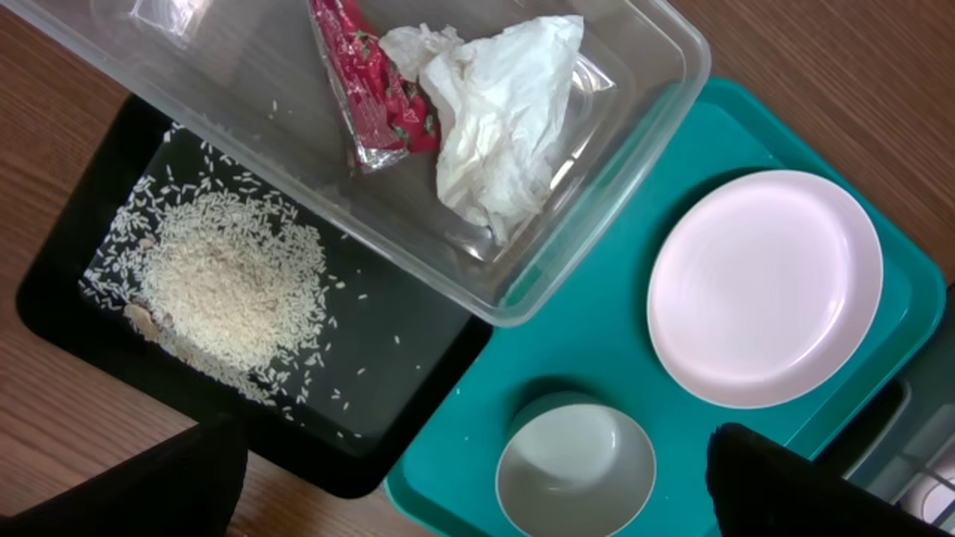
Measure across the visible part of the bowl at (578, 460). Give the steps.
Real size: about 11.8 cm
Endpoints: (499, 464), (654, 464)
Size in the image = 654 - 499 = 155 px
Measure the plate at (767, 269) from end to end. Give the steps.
Real size: about 18.9 cm
Endpoints: (674, 379), (854, 199)
Size in the image = sqrt((854 - 674)^2 + (379 - 199)^2) = 255 px
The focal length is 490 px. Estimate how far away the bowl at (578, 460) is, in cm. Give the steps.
Depth = focal length * real size / size in the image = 490 * 11.8 / 155 = 37.3 cm
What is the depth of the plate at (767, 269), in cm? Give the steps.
Depth = focal length * real size / size in the image = 490 * 18.9 / 255 = 36.3 cm
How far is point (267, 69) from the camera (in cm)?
32.3
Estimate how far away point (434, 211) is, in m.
0.350
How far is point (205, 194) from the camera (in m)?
0.340
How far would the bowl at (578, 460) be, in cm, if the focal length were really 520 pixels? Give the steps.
Depth = focal length * real size / size in the image = 520 * 11.8 / 155 = 39.6 cm
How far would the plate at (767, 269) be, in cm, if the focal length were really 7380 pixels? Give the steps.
Depth = focal length * real size / size in the image = 7380 * 18.9 / 255 = 547.0 cm
